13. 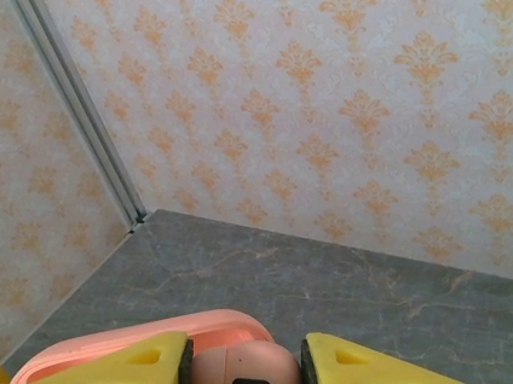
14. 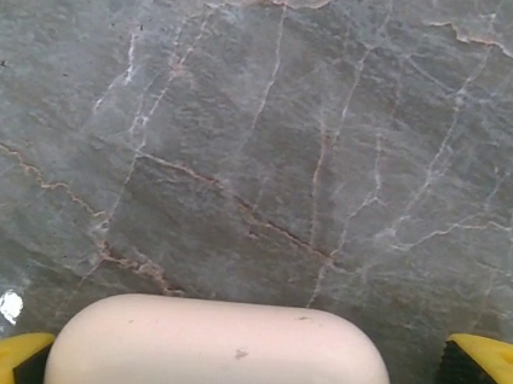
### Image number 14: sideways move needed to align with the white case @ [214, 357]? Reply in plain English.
0.6 cm left, approximately.

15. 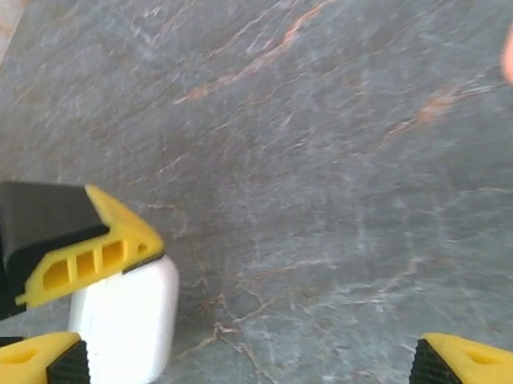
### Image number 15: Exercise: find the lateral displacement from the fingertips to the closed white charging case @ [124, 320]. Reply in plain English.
Maybe 5.1 cm left.

